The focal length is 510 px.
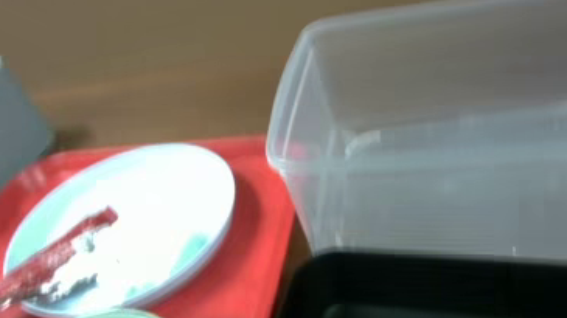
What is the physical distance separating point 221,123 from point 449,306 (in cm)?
30.8

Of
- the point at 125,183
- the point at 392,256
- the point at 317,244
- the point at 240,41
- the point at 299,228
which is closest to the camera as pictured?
the point at 392,256

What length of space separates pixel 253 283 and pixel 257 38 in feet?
1.197

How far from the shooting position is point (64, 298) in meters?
0.350

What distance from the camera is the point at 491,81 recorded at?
1.290 ft

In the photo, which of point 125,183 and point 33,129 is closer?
point 125,183

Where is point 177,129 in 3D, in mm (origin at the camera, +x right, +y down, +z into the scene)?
(-109, -30, 524)

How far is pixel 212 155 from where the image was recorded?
16.69 inches

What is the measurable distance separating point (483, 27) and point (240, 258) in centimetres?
24.1

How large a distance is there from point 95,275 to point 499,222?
0.272m

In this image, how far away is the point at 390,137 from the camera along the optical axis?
424 mm

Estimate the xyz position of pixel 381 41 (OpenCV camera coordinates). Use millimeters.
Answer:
(73, -88, 382)

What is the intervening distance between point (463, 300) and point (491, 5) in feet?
0.683

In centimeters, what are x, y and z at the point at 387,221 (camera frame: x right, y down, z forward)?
(5.6, 3.4, 27.1)

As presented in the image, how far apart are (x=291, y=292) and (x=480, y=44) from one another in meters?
0.236

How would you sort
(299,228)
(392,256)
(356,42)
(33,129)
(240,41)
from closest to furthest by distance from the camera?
(392,256) → (299,228) → (356,42) → (33,129) → (240,41)

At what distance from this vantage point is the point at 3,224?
1.492ft

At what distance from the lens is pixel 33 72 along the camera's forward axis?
68.8cm

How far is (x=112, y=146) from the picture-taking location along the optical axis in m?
0.530

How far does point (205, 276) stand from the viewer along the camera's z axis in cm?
34.8

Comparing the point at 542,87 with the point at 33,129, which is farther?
the point at 33,129

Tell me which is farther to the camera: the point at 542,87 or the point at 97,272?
the point at 542,87

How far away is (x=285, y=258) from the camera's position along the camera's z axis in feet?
1.094
